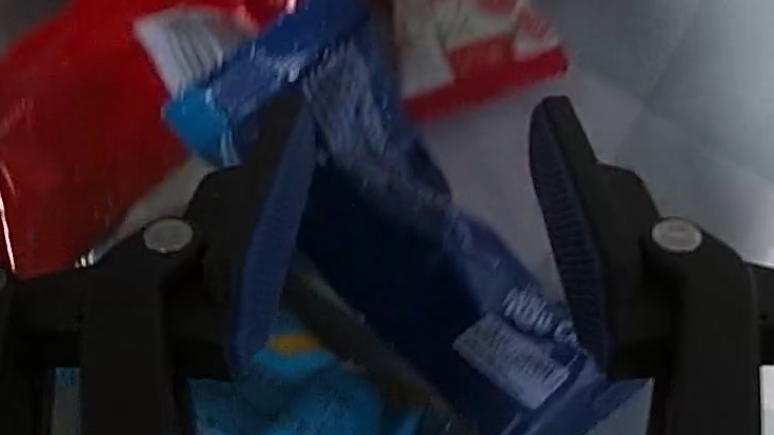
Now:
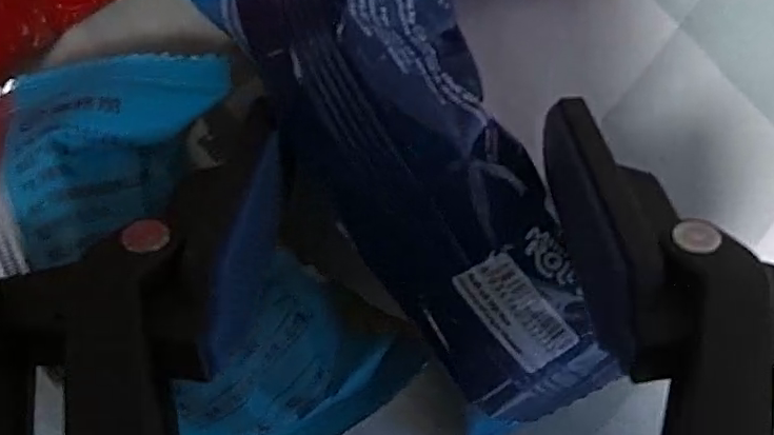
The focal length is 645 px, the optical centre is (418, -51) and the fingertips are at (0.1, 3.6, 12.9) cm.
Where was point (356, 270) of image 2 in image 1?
[377, 349]
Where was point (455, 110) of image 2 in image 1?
[430, 211]
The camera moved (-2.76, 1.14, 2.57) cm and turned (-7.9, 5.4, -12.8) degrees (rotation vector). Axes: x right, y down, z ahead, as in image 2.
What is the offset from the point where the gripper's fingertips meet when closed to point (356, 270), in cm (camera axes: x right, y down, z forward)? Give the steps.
Same point in image 1: (377, 349)
Lens distortion: too large to triangulate
Depth: about 12.4 cm
Right of the camera: about -1.3 cm
Down from the camera: about 6.8 cm
From the fingertips = (right, down, depth) - fingertips = (-1.3, 6.8, 12.4) - (0.1, 3.6, 12.9) = (-1.4, 3.2, -0.5) cm
Between the fingers? no
